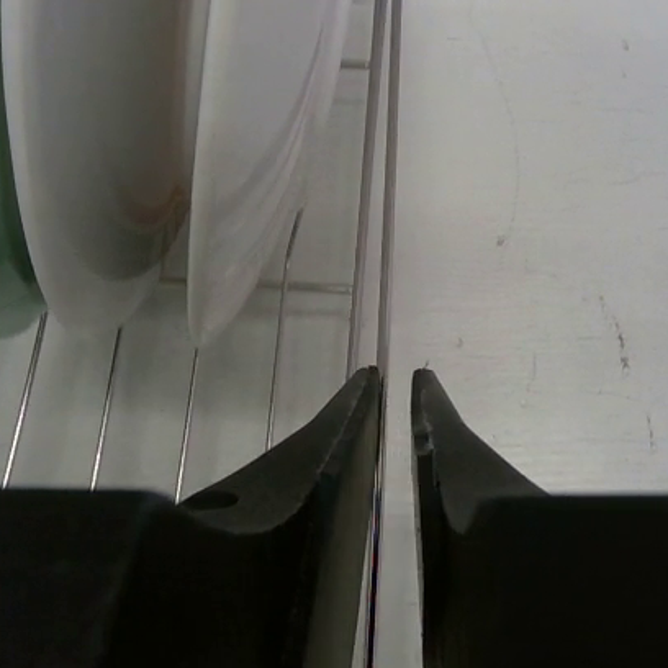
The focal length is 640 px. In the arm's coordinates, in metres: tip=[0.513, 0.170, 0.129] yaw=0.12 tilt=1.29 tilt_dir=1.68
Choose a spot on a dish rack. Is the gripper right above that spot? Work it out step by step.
Dish rack: at (51, 406)
Going straight down, the gripper lands at: (400, 465)
Gap right in the picture ≈ -0.138 m
Gap up in the picture ≈ 0.022 m
Picture right, in the arm's axes = (cos(yaw), sin(yaw)) = (cos(0.12), sin(0.12)) = (0.993, 0.120)
Picture up, in the arm's axes = (-sin(yaw), cos(yaw)) = (-0.120, 0.993)
Move = gap right · picture right + gap up · picture up = -0.138 · (0.993, 0.120) + 0.022 · (-0.120, 0.993) = (-0.140, 0.005) m
Target = tip + move = (0.513, 0.170) + (-0.140, 0.005) = (0.373, 0.175) m
Length of the move = √((-0.140)² + 0.005²) = 0.140 m
Lined up (within 0.02 m)? 0.140 ≥ 0.02, so no
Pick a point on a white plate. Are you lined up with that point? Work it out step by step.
White plate: at (251, 90)
Going straight down, the gripper lands at: (400, 465)
Gap right in the picture ≈ -0.030 m
Gap up in the picture ≈ 0.053 m
Picture right, in the arm's axes = (cos(yaw), sin(yaw)) = (cos(0.12), sin(0.12)) = (0.993, 0.120)
Picture up, in the arm's axes = (-sin(yaw), cos(yaw)) = (-0.120, 0.993)
Move = gap right · picture right + gap up · picture up = -0.030 · (0.993, 0.120) + 0.053 · (-0.120, 0.993) = (-0.036, 0.049) m
Target = tip + move = (0.513, 0.170) + (-0.036, 0.049) = (0.477, 0.219) m
Length of the move = √((-0.036)² + 0.049²) = 0.061 m
Lined up (within 0.02 m)? 0.061 ≥ 0.02, so no
